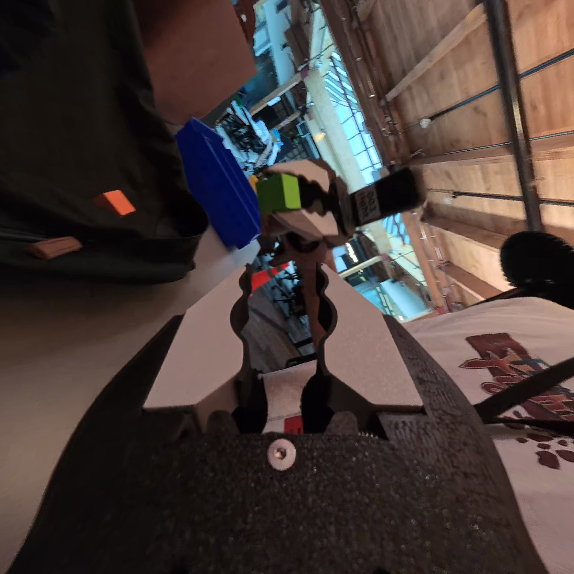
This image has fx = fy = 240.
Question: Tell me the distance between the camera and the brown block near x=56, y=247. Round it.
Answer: 7 in

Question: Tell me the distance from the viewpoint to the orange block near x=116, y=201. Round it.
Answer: 10 in

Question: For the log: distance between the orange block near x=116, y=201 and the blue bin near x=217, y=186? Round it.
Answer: 13 in

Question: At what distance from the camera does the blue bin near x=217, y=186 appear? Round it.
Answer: 22 in

